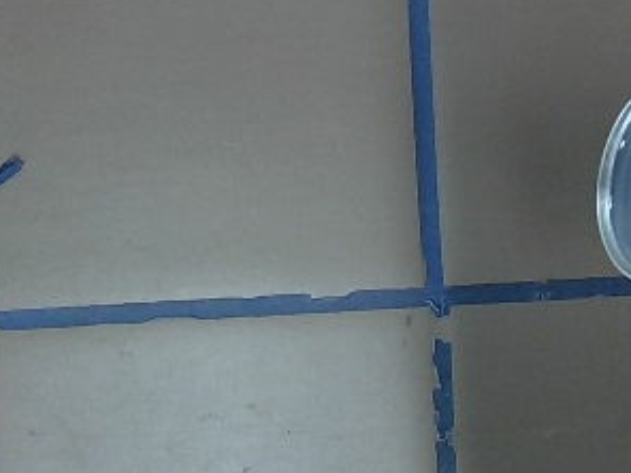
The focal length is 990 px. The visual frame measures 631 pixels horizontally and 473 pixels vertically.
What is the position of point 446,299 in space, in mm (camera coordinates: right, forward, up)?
(65, 486, -31)

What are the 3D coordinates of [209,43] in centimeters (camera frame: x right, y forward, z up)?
(-5.1, 48.9, 9.3)

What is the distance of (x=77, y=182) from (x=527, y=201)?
222mm

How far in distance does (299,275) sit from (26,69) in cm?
16.6

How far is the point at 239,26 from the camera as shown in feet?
1.599

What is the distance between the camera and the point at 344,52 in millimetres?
484

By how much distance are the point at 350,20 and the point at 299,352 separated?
0.165m

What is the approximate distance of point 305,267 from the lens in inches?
19.33

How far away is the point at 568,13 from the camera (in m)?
0.474

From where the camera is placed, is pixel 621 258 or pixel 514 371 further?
pixel 514 371

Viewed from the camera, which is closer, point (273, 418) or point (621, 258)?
point (621, 258)

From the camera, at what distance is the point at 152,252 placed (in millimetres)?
497

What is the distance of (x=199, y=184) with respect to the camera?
1.618 feet

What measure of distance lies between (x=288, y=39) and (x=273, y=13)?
14 mm

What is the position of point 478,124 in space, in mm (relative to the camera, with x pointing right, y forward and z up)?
(80, 480, 55)

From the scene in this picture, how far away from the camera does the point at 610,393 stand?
48.1cm

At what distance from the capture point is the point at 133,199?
0.496m

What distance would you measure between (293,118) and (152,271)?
0.339ft

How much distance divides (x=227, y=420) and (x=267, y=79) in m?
0.171

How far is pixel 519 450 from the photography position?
48.7cm
